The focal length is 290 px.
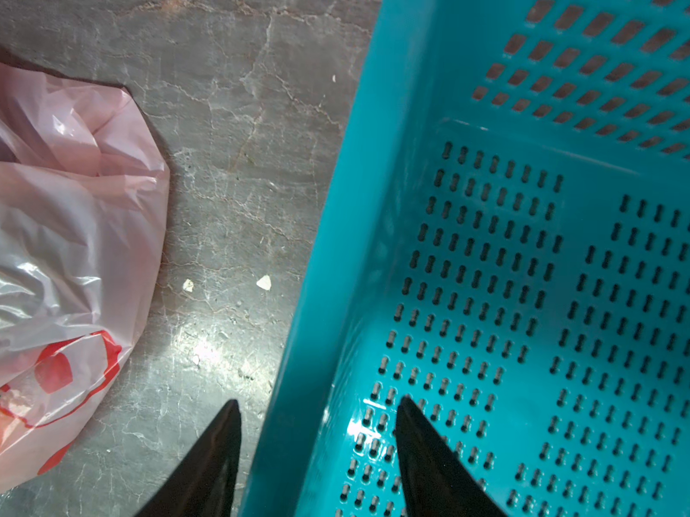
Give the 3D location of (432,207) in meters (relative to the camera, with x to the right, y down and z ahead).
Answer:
(0.046, -0.026, 0.159)

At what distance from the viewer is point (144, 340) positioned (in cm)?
17.3

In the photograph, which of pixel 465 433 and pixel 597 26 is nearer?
pixel 597 26

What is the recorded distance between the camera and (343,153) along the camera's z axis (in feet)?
0.250

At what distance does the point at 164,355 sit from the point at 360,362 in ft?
0.405

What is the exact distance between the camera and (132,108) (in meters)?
0.164

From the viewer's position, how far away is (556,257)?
163mm

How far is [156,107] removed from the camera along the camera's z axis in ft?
0.545

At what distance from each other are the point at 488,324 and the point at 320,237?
125 millimetres

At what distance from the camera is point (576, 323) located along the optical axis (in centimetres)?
16.5

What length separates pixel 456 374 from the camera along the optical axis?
0.162m

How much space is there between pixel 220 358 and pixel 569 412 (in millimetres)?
197

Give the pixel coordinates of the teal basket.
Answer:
[333, 223]

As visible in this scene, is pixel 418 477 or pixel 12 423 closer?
pixel 418 477

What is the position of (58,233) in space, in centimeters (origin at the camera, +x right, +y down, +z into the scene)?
(-12.7, -1.0, 11.6)

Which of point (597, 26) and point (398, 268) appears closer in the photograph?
point (597, 26)

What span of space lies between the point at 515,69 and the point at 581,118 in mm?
43

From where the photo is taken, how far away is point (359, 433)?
0.161 metres
